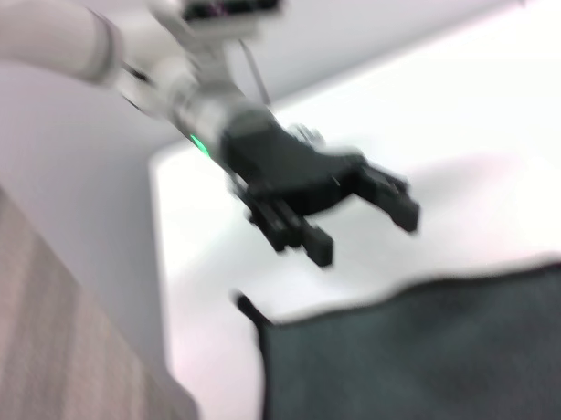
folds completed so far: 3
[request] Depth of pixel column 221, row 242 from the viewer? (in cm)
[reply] 63.6
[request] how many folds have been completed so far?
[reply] 3 folds
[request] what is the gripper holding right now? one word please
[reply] nothing
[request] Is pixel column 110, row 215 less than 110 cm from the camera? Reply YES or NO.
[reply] YES
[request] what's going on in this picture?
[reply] a blurry view of a robot arm with a black two-fingered gripper hovering over a white surface, with a dark cloth lying nearby.
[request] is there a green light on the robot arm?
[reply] yes, there is
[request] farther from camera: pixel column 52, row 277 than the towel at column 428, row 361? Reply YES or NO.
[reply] YES
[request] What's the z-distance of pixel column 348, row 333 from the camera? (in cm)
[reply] 47.6
